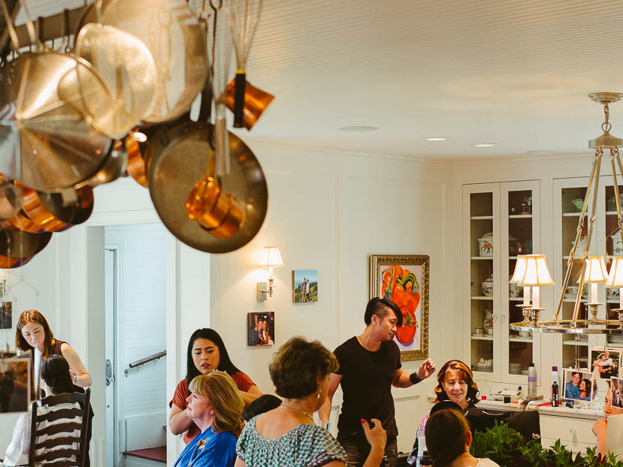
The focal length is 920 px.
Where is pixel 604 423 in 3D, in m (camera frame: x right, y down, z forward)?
(1.57, 1.01, 4.93)

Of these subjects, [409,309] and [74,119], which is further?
[409,309]

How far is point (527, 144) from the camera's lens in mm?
6581

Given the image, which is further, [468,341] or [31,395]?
[468,341]

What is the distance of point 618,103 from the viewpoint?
4.89 m

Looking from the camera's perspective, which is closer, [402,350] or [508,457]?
[508,457]

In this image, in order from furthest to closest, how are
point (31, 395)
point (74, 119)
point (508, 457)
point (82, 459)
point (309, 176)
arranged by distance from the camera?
1. point (309, 176)
2. point (82, 459)
3. point (508, 457)
4. point (31, 395)
5. point (74, 119)

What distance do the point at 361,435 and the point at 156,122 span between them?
3779 mm

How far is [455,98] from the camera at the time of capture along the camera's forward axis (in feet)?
15.4

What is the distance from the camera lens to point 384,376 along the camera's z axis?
5.36m

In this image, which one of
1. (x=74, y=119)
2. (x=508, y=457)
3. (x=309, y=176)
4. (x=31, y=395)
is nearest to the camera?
(x=74, y=119)

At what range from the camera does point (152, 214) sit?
642cm

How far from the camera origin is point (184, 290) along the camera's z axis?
6413mm

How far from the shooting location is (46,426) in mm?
5359

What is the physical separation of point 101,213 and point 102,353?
1117mm

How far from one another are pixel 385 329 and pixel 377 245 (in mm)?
2077

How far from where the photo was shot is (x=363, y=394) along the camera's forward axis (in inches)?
209

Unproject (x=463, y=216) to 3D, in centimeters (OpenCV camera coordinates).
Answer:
(128, -14, 782)

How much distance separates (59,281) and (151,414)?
180 centimetres

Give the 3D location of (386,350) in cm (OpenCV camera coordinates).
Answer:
(44, 68, 539)

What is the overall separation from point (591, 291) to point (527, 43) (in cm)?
131

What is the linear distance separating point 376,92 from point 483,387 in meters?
3.85

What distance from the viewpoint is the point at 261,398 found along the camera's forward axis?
4616 millimetres
